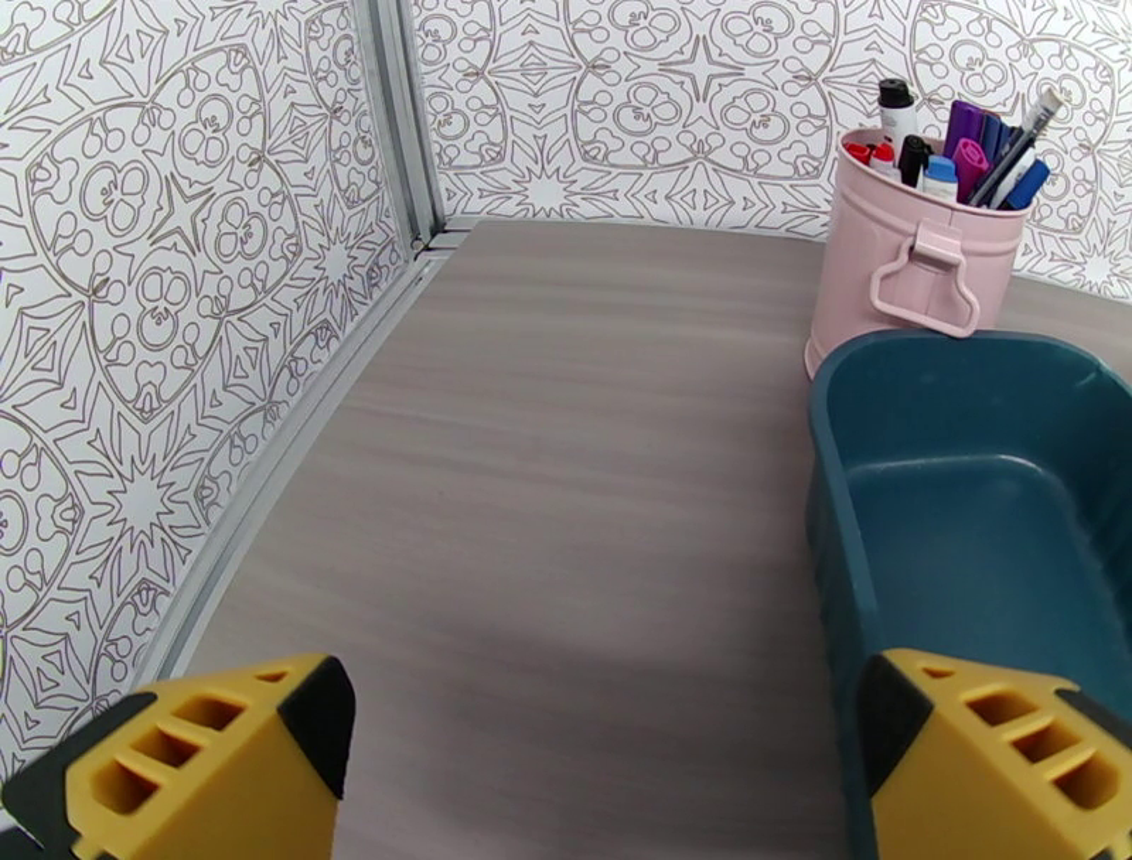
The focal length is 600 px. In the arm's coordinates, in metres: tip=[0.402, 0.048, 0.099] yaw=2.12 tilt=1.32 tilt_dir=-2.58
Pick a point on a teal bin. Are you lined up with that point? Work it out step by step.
Teal bin: at (989, 495)
Spot straight below the gripper: (602, 807)
Offset right in the picture ≈ 0.179 m
Offset up in the picture ≈ 0.105 m
Picture right, in the arm's axes = (cos(yaw), sin(yaw)) = (cos(2.12), sin(2.12)) = (-0.522, 0.853)
Picture up, in the arm's axes = (-sin(yaw), cos(yaw)) = (-0.853, -0.522)
Move = offset right * picture right + offset up * picture up = 0.179 * (-0.522, 0.853) + 0.105 * (-0.853, -0.522) = (-0.183, 0.098) m
Target = tip + move = (0.402, 0.048) + (-0.183, 0.098) = (0.219, 0.146) m
Distance to move = sqrt((-0.183)^2 + 0.098^2) = 0.208 m
Lined up (within 0.02 m)? 0.208 >= 0.02, so no
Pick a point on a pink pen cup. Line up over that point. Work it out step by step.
Pink pen cup: at (911, 269)
Spot straight below the gripper: (602, 807)
Offset right in the picture ≈ 0.124 m
Offset up in the picture ≈ 0.148 m
Picture right, in the arm's axes = (cos(yaw), sin(yaw)) = (cos(2.12), sin(2.12)) = (-0.522, 0.853)
Picture up, in the arm's axes = (-sin(yaw), cos(yaw)) = (-0.853, -0.522)
Move = offset right * picture right + offset up * picture up = 0.124 * (-0.522, 0.853) + 0.148 * (-0.853, -0.522) = (-0.191, 0.029) m
Target = tip + move = (0.402, 0.048) + (-0.191, 0.029) = (0.211, 0.077) m
Distance to move = sqrt((-0.191)^2 + 0.029^2) = 0.193 m
Already lined up (within 0.02 m)? 0.193 >= 0.02, so no
